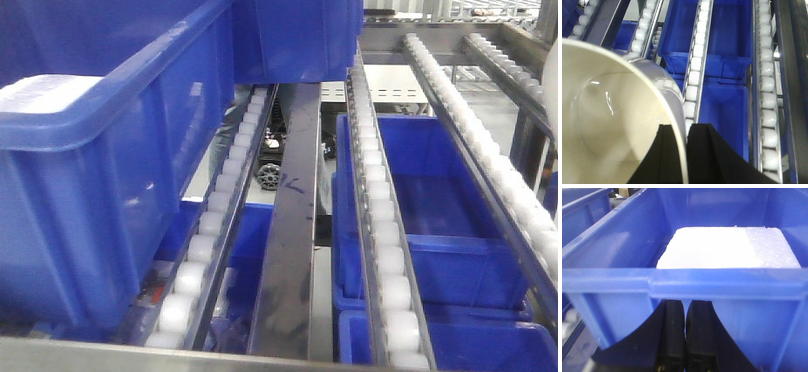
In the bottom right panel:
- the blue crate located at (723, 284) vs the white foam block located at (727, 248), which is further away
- The white foam block.
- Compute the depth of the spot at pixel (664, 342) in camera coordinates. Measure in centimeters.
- 7.9 cm.
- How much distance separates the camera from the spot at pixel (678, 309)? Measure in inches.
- 4.0 in.
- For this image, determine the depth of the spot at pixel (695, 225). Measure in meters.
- 0.598 m.
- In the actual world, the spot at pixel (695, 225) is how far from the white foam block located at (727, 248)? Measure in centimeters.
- 24.0 cm.
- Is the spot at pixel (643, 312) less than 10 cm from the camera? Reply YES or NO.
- NO.
